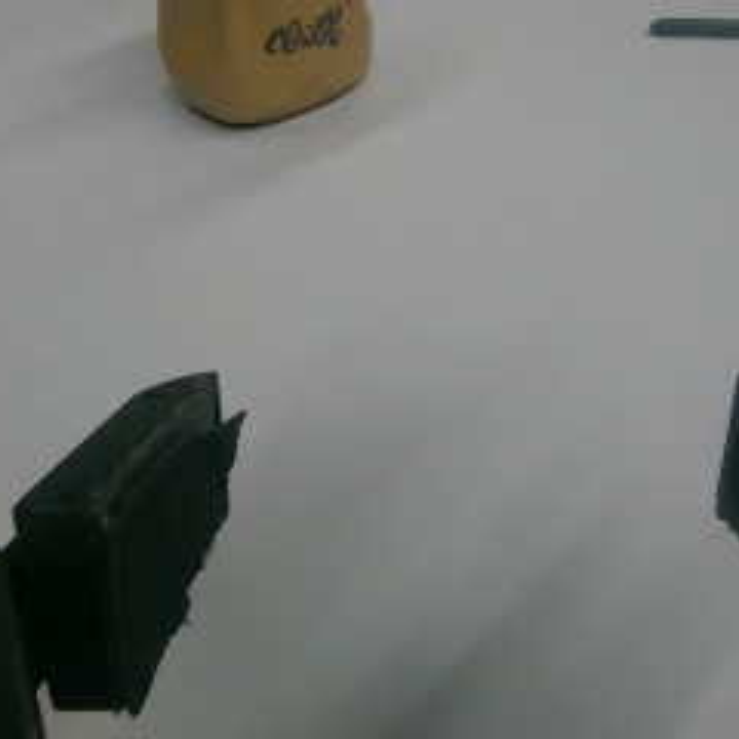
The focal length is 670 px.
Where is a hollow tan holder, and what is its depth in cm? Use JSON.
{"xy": [263, 56], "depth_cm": 24.0}
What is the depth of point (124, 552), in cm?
6.6
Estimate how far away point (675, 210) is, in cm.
24.4
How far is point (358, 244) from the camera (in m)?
0.226
